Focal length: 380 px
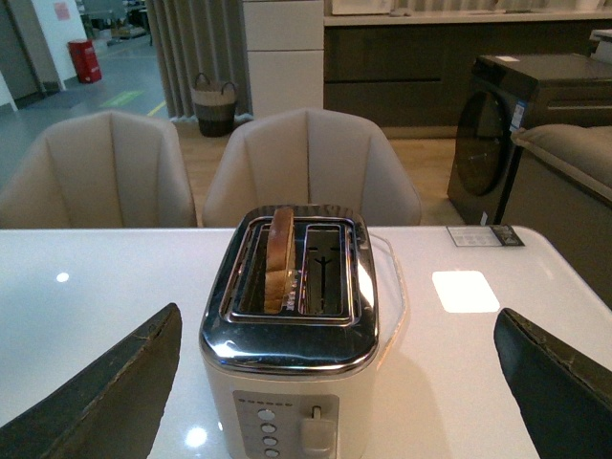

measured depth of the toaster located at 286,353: 288 mm
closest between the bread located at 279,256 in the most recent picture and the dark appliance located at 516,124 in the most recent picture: The bread
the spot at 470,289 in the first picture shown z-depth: 632 mm
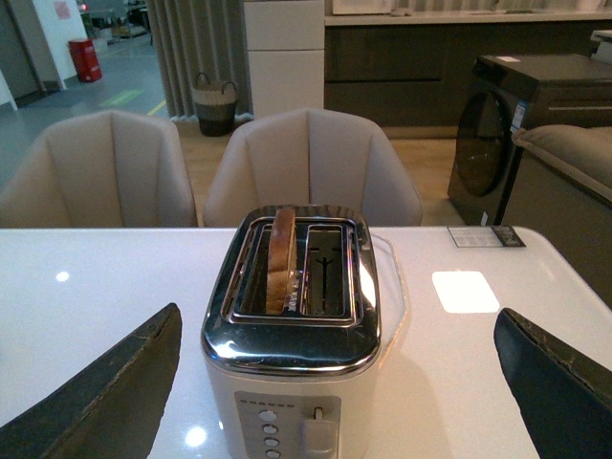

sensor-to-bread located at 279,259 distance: 345 mm
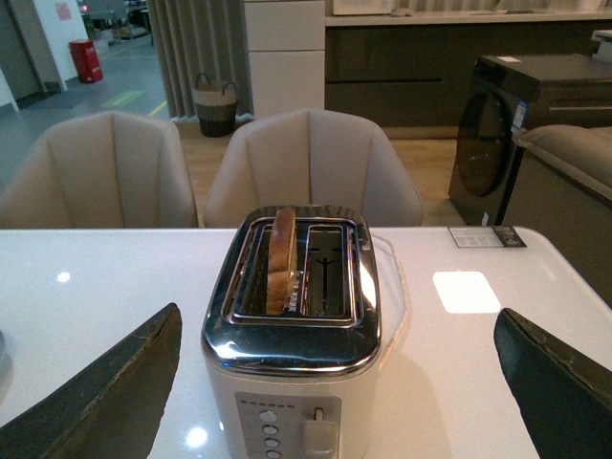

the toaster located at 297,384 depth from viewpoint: 282 mm
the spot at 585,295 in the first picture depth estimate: 619 mm
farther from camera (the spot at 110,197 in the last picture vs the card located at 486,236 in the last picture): The spot at 110,197 in the last picture
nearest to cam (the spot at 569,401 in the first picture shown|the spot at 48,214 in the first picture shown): The spot at 569,401 in the first picture shown
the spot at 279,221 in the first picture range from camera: 385 mm
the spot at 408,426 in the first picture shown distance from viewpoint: 434 mm
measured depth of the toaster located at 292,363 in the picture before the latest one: 282 mm
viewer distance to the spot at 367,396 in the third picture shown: 311 mm
